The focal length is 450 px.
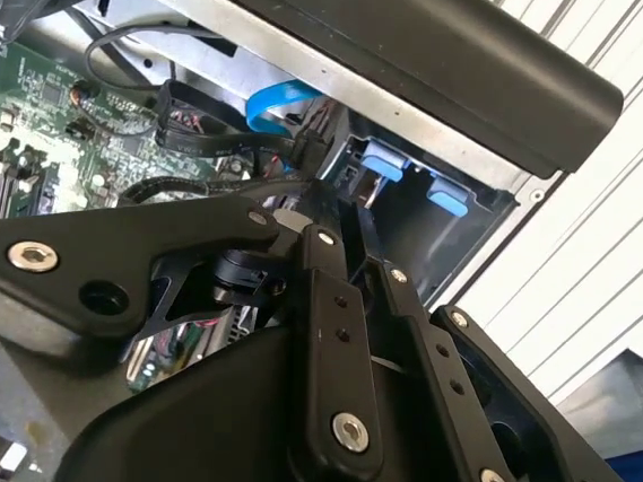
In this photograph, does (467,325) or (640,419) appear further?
(640,419)

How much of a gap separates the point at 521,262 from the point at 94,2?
34.6 cm

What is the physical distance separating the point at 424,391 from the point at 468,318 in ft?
0.140

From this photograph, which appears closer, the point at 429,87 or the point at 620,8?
the point at 429,87

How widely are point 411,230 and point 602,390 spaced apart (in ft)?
2.003

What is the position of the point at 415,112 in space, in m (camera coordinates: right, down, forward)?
(0.031, -0.043, 0.149)

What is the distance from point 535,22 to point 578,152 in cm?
17.6

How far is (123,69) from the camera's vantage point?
0.959 feet

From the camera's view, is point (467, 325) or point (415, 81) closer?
point (467, 325)

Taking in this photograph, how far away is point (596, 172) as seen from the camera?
1.084 feet

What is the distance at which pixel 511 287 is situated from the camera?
387 mm

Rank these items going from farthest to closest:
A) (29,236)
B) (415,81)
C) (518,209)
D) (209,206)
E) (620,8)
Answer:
(620,8) → (518,209) → (415,81) → (209,206) → (29,236)

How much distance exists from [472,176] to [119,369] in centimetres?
13.3

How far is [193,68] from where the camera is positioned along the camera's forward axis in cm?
21.1

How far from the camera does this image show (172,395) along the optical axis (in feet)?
0.217

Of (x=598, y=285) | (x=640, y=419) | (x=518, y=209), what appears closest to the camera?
(x=518, y=209)

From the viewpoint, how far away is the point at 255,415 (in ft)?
0.229

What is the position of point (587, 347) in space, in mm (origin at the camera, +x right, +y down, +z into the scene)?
(251, 100, 422)

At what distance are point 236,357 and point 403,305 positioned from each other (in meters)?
0.050

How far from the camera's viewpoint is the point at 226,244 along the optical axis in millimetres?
100

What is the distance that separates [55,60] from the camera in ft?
0.965

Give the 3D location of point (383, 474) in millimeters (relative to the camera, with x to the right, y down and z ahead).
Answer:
(10, 36, 70)

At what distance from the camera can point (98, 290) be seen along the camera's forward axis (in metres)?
0.072
